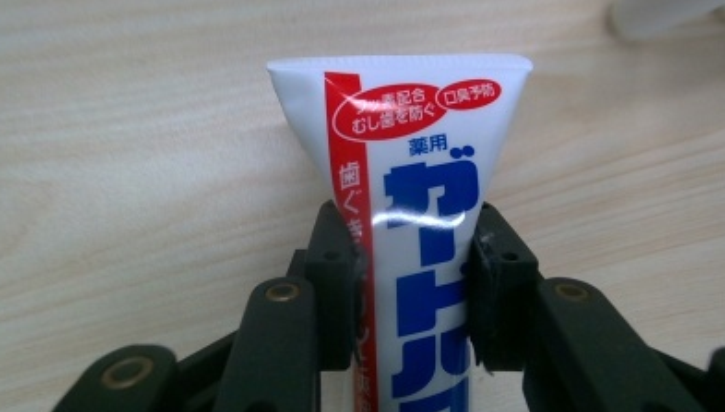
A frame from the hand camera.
Input: Using depth, how far is the surface at <194, 405> from the surface at <537, 41>? Reply in plain English.
Output: Roughly 0.144 metres.
Input: Using depth, how far is the surface at <585, 26> from the surface at <567, 87>? Reply in plain English.
Output: Roughly 0.022 metres.
Input: Using depth, how far is the surface at <392, 222> from the surface at <445, 80>? Reply in plain English.
Output: Roughly 0.030 metres.
Input: Of the surface at <585, 26> and the surface at <392, 222>, which has the smaller depth? Reply in plain English.
Output: The surface at <392, 222> is closer to the camera.
